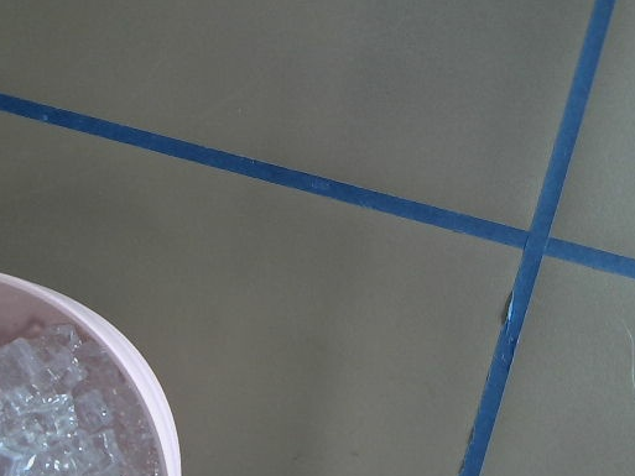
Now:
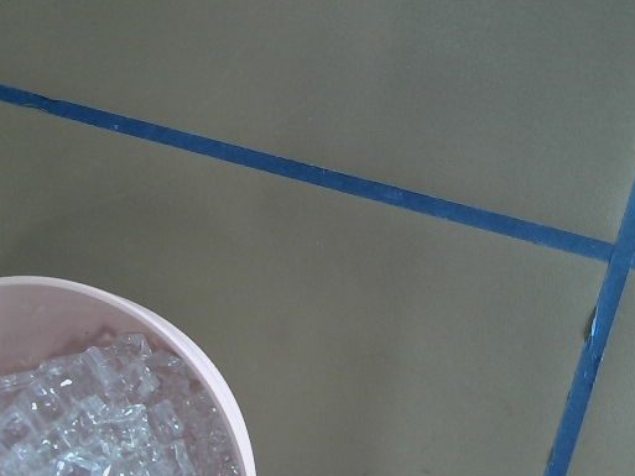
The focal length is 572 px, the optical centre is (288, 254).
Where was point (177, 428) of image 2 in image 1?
[106, 417]
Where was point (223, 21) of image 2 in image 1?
[152, 13]
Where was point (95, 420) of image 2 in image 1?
[20, 411]
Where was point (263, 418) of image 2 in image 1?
[195, 406]
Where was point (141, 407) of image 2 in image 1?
[67, 397]
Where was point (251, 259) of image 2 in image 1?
[183, 249]
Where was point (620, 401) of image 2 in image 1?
[535, 381]
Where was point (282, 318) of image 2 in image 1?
[214, 307]
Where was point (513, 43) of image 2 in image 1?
[433, 38]
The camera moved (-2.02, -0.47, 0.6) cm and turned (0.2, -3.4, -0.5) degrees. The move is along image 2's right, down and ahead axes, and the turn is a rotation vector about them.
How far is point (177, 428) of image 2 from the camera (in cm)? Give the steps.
In image 1: (106, 417)
Lens distortion: small
Without the rotation = (106, 417) rotated by (-0.2, 3.4, 0.5) degrees = (141, 415)
Parallax in x = 141 - 177 = -36 px
Pixels from centre = 141 - 288 = -147 px
Depth = (focal length * move right - pixels from centre * move ahead) / parallax = (572 * (-2.02) - (-147) * 0.6) / (-36) = (-1155.44 - (-88.2)) / (-36) = -1067.24 / (-36) = 29.6 cm
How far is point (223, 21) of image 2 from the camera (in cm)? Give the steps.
In image 1: (152, 13)
Lens distortion: small
Without the rotation = (152, 13) rotated by (-0.2, 3.4, 0.5) degrees = (190, 17)
Parallax in x = 190 - 223 = -33 px
Pixels from centre = 190 - 288 = -98 px
Depth = (focal length * move right - pixels from centre * move ahead) / parallax = (572 * (-2.02) - (-98) * 0.6) / (-33) = (-1155.44 - (-58.8)) / (-33) = -1096.64 / (-33) = 33.2 cm
